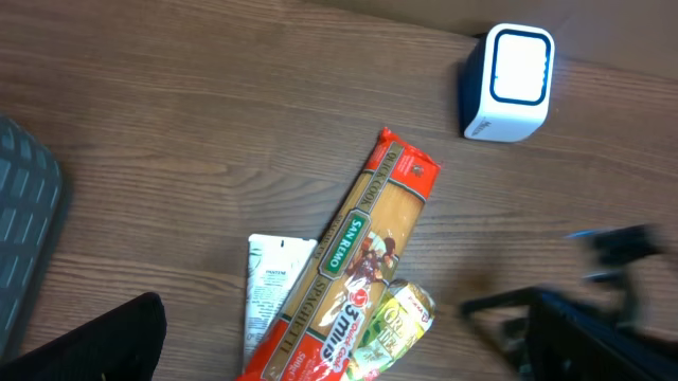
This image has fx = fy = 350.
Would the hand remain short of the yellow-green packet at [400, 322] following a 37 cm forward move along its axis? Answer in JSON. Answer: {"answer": false}
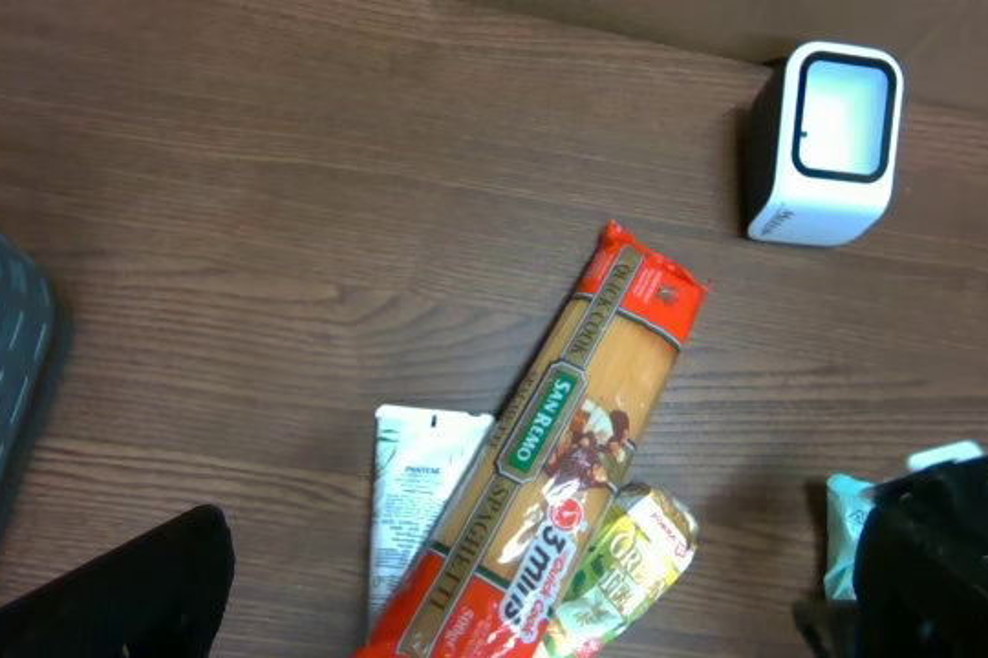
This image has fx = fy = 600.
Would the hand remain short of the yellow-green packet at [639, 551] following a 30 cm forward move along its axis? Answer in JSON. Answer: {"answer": false}
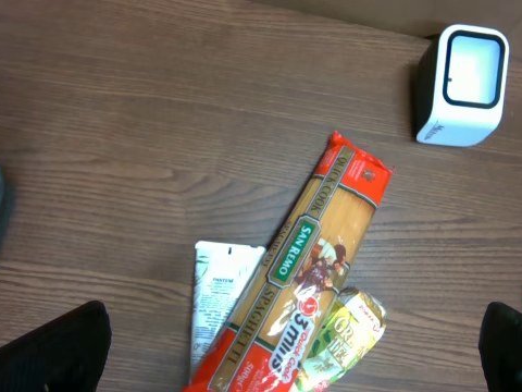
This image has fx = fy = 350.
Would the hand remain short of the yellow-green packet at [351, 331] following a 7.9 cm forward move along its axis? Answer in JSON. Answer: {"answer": true}
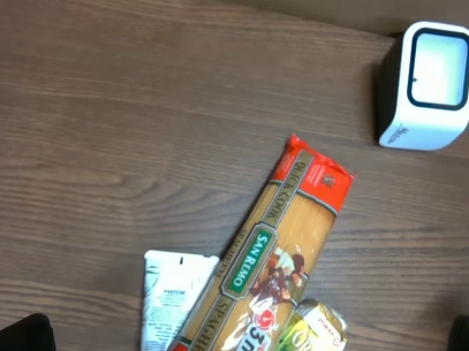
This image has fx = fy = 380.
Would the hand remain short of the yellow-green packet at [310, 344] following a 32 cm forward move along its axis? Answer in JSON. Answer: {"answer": false}
